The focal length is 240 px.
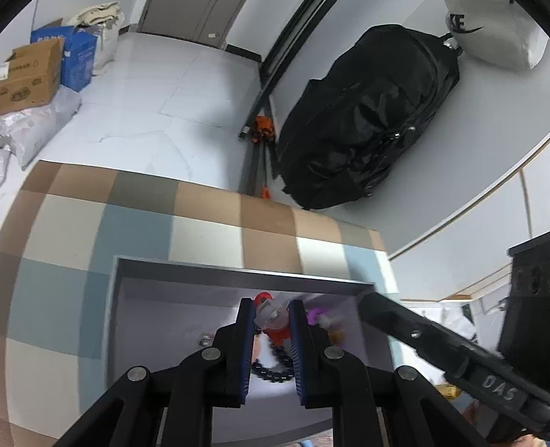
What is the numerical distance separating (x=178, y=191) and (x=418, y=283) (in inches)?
27.76

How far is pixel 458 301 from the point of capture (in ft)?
3.720

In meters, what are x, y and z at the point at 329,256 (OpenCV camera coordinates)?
(0.061, 0.036, 0.264)

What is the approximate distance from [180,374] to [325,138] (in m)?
0.431

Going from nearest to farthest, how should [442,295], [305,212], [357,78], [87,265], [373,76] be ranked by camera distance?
[87,265]
[305,212]
[373,76]
[357,78]
[442,295]

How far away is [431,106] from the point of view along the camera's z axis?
307 mm

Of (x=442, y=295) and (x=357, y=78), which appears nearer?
(x=357, y=78)

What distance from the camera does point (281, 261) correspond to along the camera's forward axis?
23.0cm

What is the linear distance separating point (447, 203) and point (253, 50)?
2251mm

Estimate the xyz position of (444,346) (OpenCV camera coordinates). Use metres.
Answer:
(0.082, 0.056, 0.084)

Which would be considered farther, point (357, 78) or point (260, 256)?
point (357, 78)

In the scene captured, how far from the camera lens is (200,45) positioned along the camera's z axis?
5.534 feet

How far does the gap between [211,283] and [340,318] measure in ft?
0.405

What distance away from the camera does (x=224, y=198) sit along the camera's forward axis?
0.786 ft

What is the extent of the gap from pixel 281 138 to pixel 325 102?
0.171 m

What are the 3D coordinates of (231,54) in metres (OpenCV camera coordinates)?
(-0.387, -1.572, 1.816)

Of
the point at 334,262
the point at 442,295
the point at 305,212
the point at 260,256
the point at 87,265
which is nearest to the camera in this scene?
the point at 87,265

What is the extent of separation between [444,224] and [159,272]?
1.410 ft

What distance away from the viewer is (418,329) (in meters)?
0.107

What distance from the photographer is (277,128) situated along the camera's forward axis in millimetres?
1068

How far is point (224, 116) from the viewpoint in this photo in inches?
43.80

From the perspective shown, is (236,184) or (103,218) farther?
(236,184)

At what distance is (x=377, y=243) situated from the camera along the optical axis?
0.325 m
